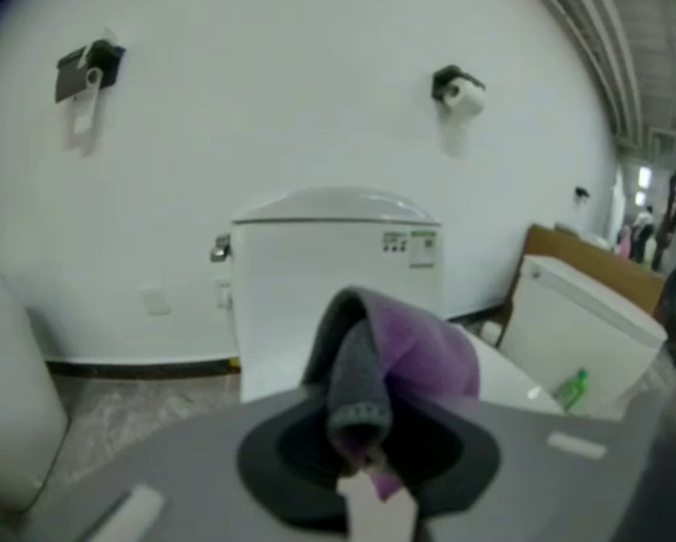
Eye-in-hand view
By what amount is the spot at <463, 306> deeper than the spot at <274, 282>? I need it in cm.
65.2 centimetres behind.
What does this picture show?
A gripper holds a purple and grey cloth in front of a white toilet, with toilet-paper holders on the wall behind and another white tank to the right.
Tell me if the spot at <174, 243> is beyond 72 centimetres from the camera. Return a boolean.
False
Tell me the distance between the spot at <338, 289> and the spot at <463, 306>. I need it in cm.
It comes to 92.5 centimetres.
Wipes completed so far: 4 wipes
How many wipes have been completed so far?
4 wipes
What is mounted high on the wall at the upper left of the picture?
It is a dark toilet-paper holder with paper hanging from it.
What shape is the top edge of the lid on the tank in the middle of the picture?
It is gently curved, like a shallow arch.
